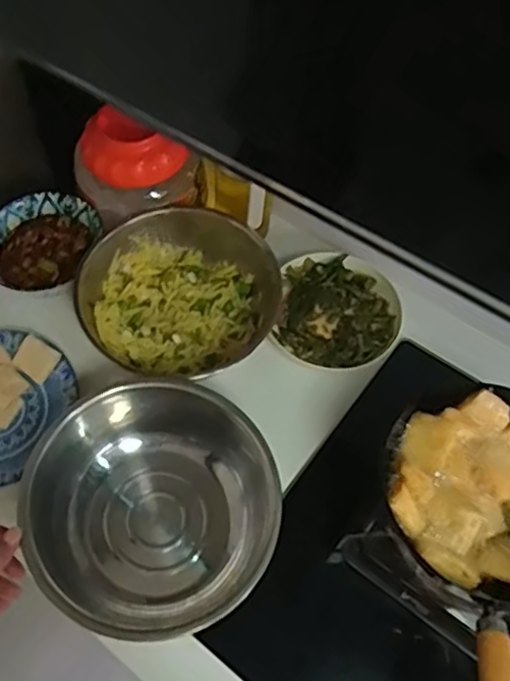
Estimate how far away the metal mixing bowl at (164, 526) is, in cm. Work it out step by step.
Endpoints: (16, 511), (282, 511)
Physical span ≈ 28.7 cm
Apparent span = 282 - 16 = 266 px
Focal length ≈ 640 px
Distance = focal length · physical span / apparent span = 640 · 28.7 / 266 = 69.1 cm
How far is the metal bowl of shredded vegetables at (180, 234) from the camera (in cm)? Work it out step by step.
Endpoints: (74, 292), (282, 292)
Physical span ≈ 27.0 cm
Apparent span = 282 - 74 = 208 px
Distance = focal length · physical span / apparent span = 640 · 27.0 / 208 = 83.1 cm
